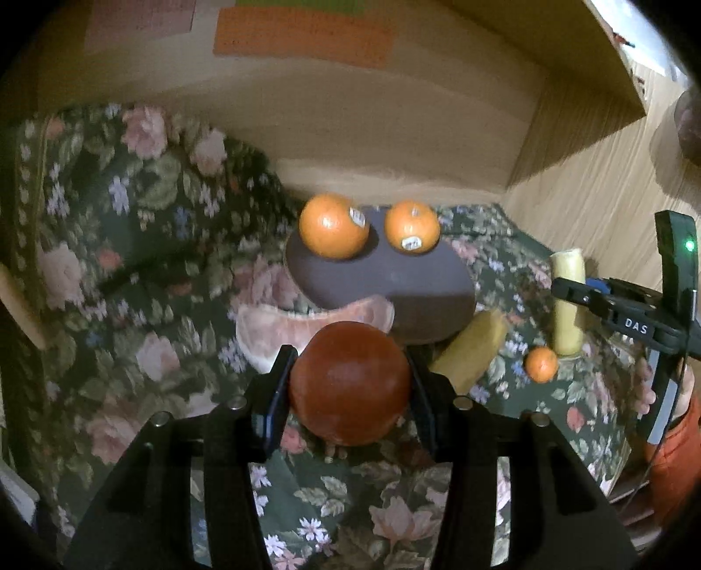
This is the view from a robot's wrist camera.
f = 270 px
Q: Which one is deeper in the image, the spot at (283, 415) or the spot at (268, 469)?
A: the spot at (268, 469)
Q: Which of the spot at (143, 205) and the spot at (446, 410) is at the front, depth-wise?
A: the spot at (446, 410)
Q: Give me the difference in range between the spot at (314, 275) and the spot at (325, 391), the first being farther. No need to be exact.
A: 16cm
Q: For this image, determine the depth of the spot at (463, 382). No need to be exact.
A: 16cm
